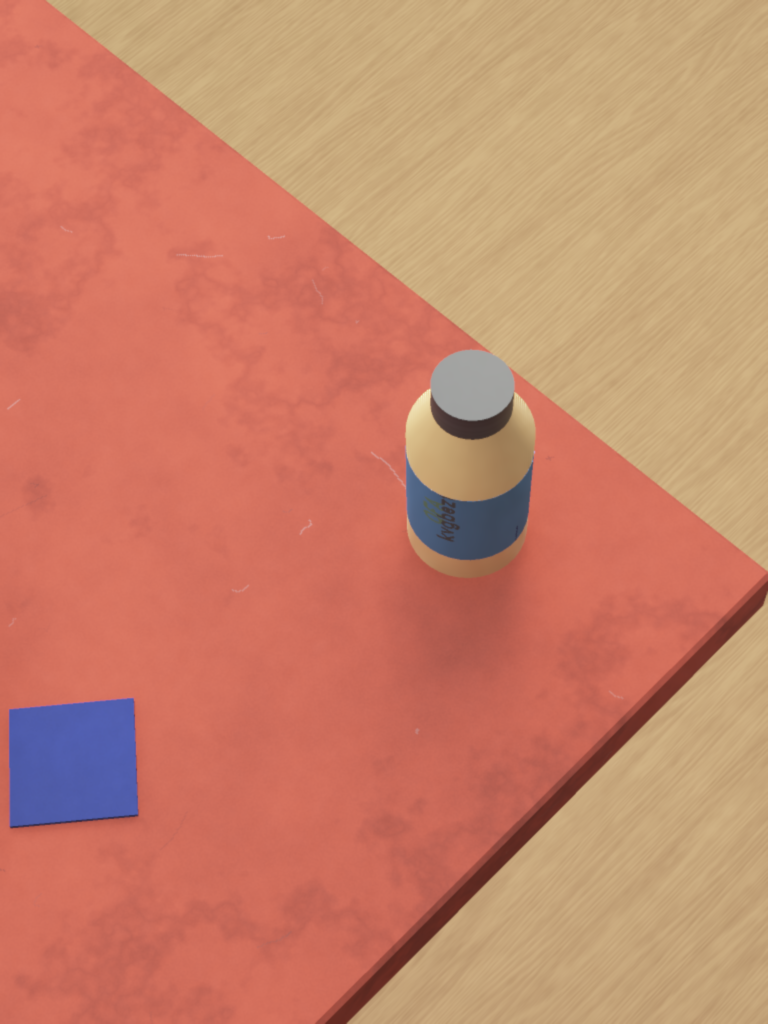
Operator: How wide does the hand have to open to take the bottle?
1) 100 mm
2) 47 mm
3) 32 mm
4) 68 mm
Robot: 2)
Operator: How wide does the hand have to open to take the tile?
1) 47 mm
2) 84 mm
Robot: 1)
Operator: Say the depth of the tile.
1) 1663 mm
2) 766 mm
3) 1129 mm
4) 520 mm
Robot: 2)
